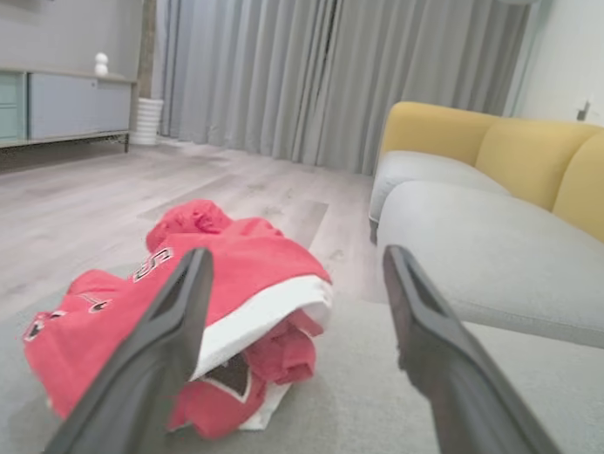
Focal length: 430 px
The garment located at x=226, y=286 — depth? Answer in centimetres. I'd say 24.8 centimetres.
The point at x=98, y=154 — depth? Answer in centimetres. I'd say 266.2 centimetres.
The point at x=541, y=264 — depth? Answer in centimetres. I'd say 77.8 centimetres.
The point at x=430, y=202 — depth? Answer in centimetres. I'd say 123.1 centimetres.
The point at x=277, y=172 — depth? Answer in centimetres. I'd say 314.5 centimetres.
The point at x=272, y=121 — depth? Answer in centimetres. I'd say 371.8 centimetres.
